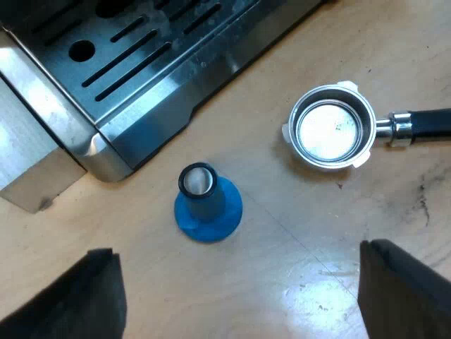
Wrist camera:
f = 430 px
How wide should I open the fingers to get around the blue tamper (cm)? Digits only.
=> 4.9
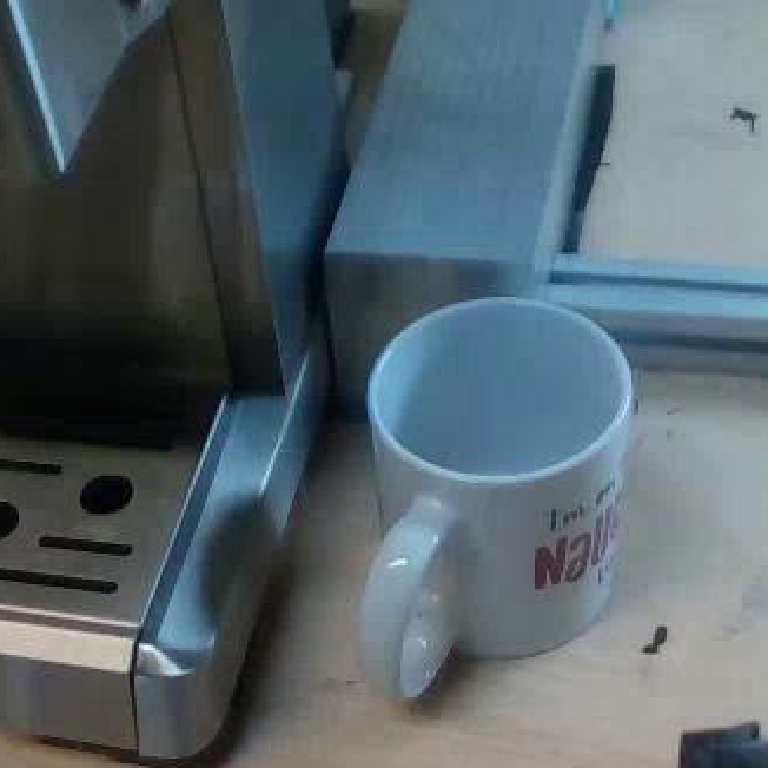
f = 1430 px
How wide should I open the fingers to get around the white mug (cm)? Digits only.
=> 7.5
